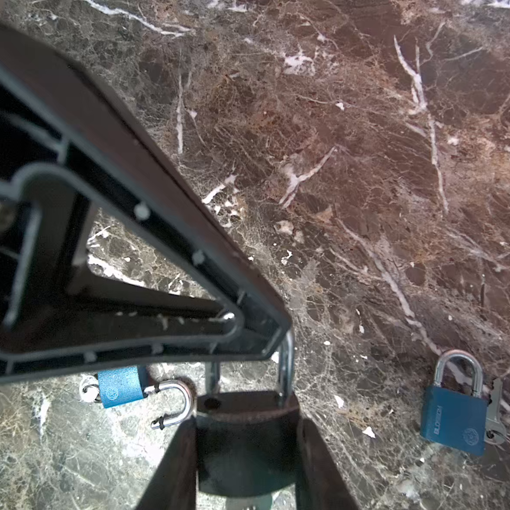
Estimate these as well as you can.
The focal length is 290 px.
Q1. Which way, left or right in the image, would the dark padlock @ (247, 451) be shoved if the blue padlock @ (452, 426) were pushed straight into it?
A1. Left

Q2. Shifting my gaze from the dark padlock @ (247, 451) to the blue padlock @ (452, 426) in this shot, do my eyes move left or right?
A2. Right

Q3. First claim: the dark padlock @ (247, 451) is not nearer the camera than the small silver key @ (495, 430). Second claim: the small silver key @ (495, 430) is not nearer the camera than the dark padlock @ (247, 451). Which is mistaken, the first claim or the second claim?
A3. The first claim

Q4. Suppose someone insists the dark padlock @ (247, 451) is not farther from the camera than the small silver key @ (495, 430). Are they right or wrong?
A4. Right

